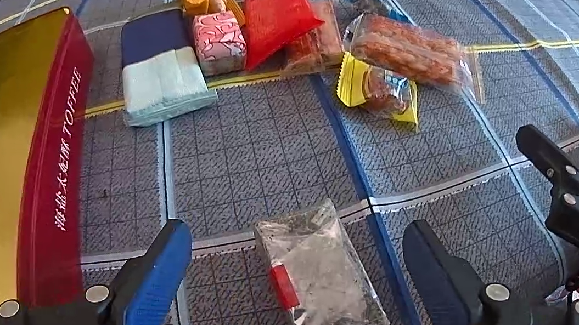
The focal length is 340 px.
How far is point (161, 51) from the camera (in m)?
0.220
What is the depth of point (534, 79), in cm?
24.0
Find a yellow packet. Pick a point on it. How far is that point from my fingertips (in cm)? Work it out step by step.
Where the fingertips would meet: pixel (297, 223), depth ≈ 13.1 cm
Yellow packet: pixel (383, 92), depth ≈ 19.5 cm
Ahead = object depth − fingertip depth = 19.5 − 13.1 = 6.4 cm
Right of the fingertips ≈ 5.1 cm
Down from the fingertips ≈ -6.0 cm
Straight-line distance = √(ahead² + right² + down²) = √(6.4² + 5.1² + (-6.0)²) = 10.1 cm
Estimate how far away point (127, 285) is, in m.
0.074
